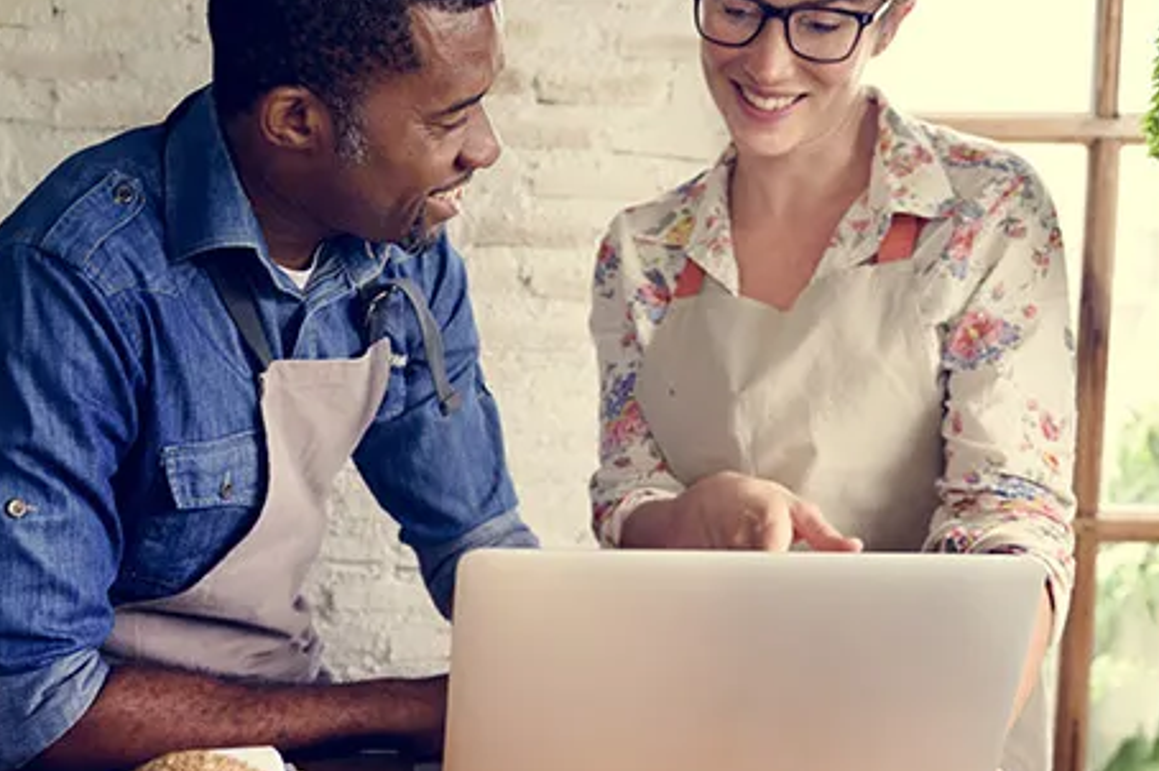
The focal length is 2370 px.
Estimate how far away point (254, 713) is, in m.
1.94
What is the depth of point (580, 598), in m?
1.51
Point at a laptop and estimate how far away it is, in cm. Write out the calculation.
Pixel: (736, 703)
Opposite edges: (450, 713), (1012, 698)
Span in the image = √((1012 - 450)² + (713 - 698)²) = 562 px
Actual span ≈ 36.3 cm
Distance from the camera = focal length · actual span / span in the image = 2370 · 36.3 / 562 = 153.1 cm
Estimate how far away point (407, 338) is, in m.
2.27
